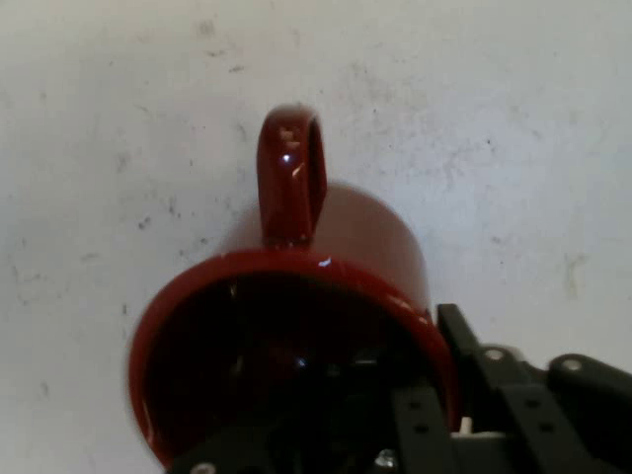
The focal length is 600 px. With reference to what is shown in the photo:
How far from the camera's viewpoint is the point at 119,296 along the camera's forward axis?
11.03 inches

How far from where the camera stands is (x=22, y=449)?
0.904 ft

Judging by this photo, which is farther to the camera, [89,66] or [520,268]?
[89,66]

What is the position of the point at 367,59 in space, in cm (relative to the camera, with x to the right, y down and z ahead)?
(2.4, -8.3, 28.2)

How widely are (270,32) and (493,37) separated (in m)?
0.104

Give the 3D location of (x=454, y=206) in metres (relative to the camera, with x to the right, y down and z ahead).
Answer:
(0.062, -0.013, 0.269)

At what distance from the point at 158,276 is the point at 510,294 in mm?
159

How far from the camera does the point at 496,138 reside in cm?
27.1

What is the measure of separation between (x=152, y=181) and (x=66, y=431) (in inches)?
4.76

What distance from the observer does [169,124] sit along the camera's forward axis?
0.288 metres

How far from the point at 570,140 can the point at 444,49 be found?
0.229 feet

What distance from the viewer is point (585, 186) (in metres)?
0.264

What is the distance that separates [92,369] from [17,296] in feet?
0.168

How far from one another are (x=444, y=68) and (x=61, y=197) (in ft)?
0.628

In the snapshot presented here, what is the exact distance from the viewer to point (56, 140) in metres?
0.294

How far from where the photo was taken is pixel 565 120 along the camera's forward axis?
0.881 feet

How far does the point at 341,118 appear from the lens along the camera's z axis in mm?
280

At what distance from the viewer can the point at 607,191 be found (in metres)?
0.263

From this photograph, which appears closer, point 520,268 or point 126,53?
point 520,268

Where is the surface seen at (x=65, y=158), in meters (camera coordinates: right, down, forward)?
(-0.122, -0.038, 0.292)

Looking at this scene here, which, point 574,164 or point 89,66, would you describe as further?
point 89,66
